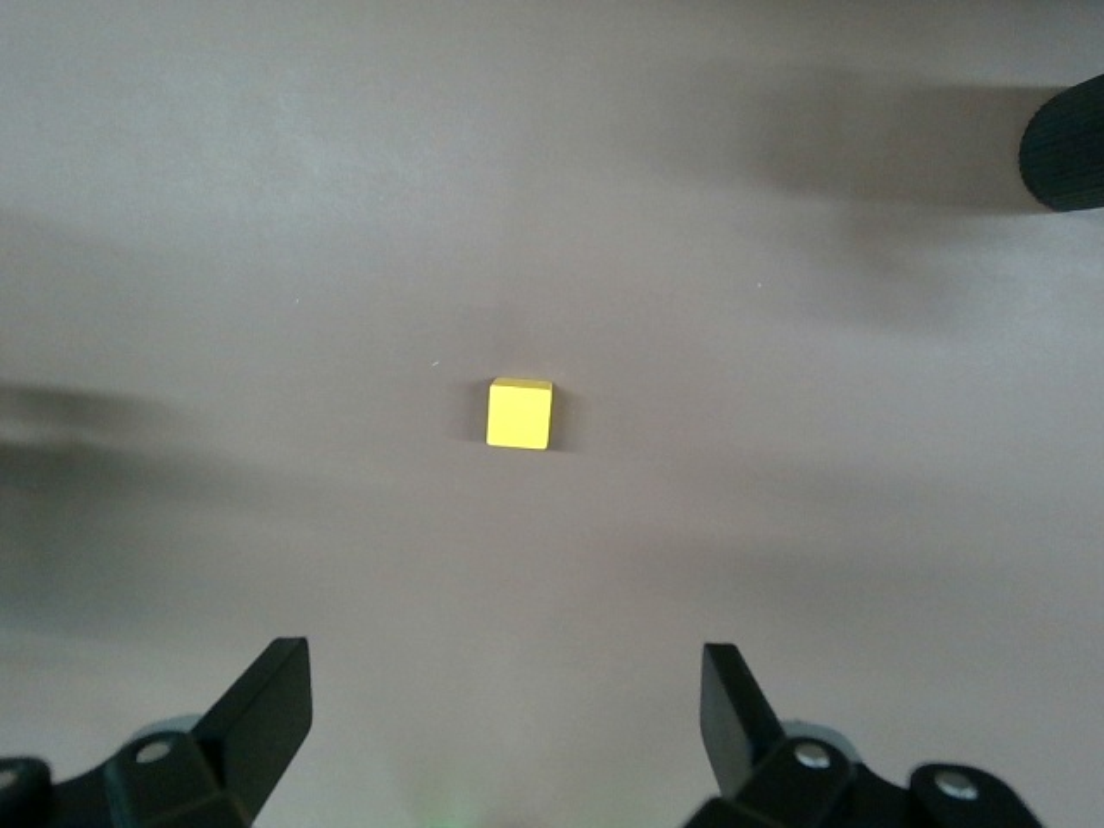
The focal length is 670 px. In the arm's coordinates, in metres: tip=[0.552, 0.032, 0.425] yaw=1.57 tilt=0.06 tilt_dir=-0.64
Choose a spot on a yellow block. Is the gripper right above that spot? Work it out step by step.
Yellow block: pixel (520, 406)
Going straight down, the gripper lands at: (557, 403)
Offset right in the picture ≈ -0.029 m
Offset up in the picture ≈ 0.005 m
Picture right, in the arm's axes = (cos(yaw), sin(yaw)) = (cos(1.57), sin(1.57)) = (0.001, 1.000)
Picture up, in the arm's axes = (-sin(yaw), cos(yaw)) = (-1.000, 0.001)
Move = offset right · picture right + offset up · picture up = -0.029 · (0.001, 1.000) + 0.005 · (-1.000, 0.001) = (-0.005, -0.029) m
Goal = tip + move = (0.552, 0.032) + (-0.005, -0.029) = (0.547, 0.003) m
Length of the move = √((-0.005)² + (-0.029)²) = 0.029 m
Lined up (within 0.02 m)? 0.029 ≥ 0.02, so no
